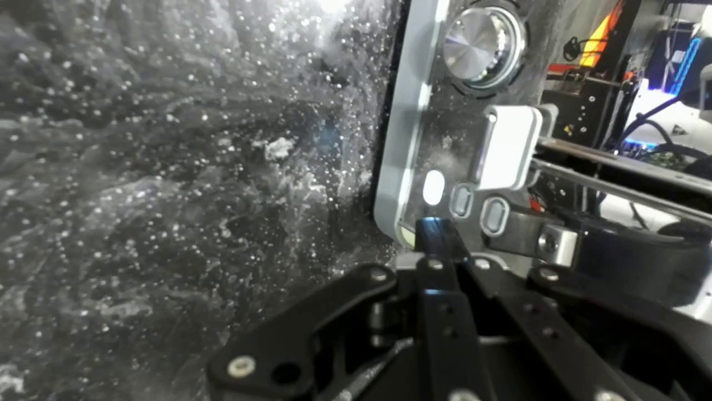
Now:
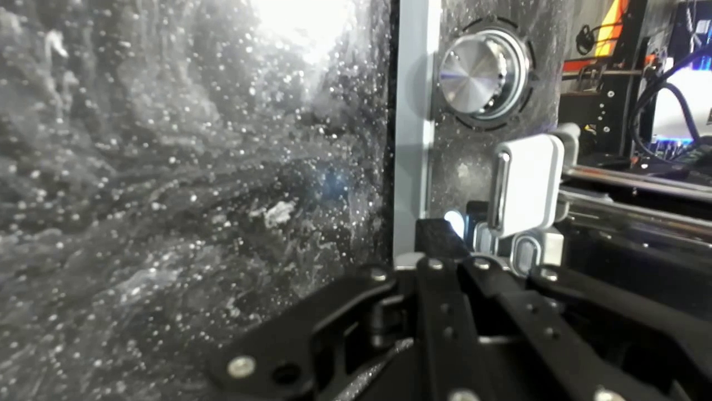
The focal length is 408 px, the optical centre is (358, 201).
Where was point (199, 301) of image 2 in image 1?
[196, 216]
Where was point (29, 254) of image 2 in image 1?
[50, 139]
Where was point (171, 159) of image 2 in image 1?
[190, 76]
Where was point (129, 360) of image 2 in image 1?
[126, 257]
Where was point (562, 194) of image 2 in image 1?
[534, 161]
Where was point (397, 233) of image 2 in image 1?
[380, 188]
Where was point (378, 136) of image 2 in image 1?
[378, 94]
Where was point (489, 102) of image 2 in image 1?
[484, 72]
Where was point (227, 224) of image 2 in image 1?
[231, 148]
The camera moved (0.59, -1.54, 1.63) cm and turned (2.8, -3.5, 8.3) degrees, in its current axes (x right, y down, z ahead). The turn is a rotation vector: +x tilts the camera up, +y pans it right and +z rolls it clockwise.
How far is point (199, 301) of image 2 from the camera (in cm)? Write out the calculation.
Match in image 1: (196, 216)
Lens distortion: small
Corrected for the turn = (196, 216) rotated by (-2.8, 3.5, -8.3) degrees = (229, 256)
Parallax in y = 256 - 301 = -45 px
Pixels from centre = 256 - 201 = 55 px
Depth = (focal length · move down - pixels from centre · move ahead) / parallax = (408 · (-1.54) - 55 · 1.63) / (-45) = (-628.32 - 89.65) / (-45) = -717.97 / (-45) = 16.0 cm
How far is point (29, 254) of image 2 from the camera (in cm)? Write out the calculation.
Match in image 1: (50, 139)
Lens distortion: small
Corrected for the turn = (50, 139) rotated by (-2.8, 3.5, -8.3) degrees = (84, 203)
Parallax in x = 84 - 29 = 55 px
Pixels from centre = 84 - 358 = -274 px
Depth = (focal length · move right - pixels from centre · move ahead) / parallax = (408 · 0.59 - (-274) · 1.63) / 55 = (240.72 - (-446.62)) / 55 = 687.34 / 55 = 12.5 cm
